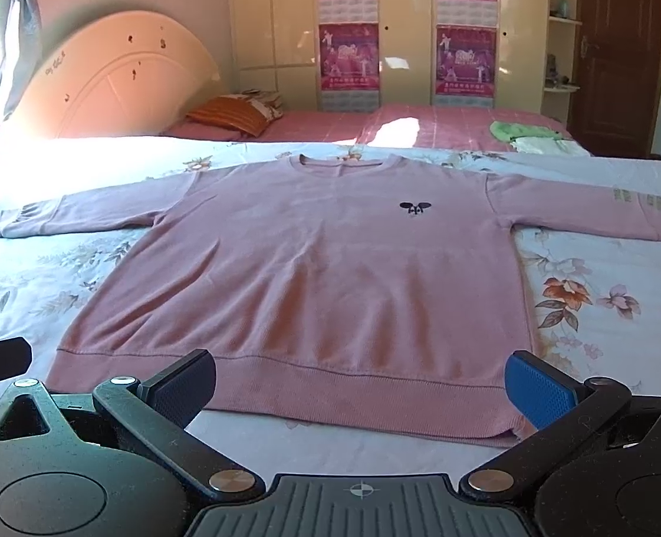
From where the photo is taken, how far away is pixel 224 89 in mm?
2531

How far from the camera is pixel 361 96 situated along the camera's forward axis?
270.4 cm

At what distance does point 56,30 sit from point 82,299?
137.2cm

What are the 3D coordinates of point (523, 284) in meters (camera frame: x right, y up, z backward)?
(0.205, -0.019, -0.438)

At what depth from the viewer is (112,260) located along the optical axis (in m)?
0.542

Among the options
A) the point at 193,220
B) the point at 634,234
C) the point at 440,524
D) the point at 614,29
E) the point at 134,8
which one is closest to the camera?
the point at 440,524

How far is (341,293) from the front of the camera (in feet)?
1.466

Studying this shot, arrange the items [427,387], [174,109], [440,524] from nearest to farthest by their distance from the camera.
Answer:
1. [440,524]
2. [427,387]
3. [174,109]

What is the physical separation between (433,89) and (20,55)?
2.341m

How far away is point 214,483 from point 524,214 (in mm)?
589

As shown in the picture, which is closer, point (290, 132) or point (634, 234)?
point (634, 234)

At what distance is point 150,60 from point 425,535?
211.6 cm

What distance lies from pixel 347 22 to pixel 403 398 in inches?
105.67

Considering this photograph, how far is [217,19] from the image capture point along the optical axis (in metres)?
2.361

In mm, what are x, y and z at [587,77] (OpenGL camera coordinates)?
(1924, 1435, -2674)

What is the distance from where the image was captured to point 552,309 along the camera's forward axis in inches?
15.82

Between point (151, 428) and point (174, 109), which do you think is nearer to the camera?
point (151, 428)

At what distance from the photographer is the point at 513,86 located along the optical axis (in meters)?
2.484

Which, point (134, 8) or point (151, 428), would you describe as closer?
point (151, 428)

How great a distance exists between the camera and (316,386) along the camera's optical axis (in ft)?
1.134

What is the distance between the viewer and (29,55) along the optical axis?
1.022 meters

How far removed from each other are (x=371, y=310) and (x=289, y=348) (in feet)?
0.294

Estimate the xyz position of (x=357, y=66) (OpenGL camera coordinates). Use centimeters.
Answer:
(16.0, 129.2, -260.5)
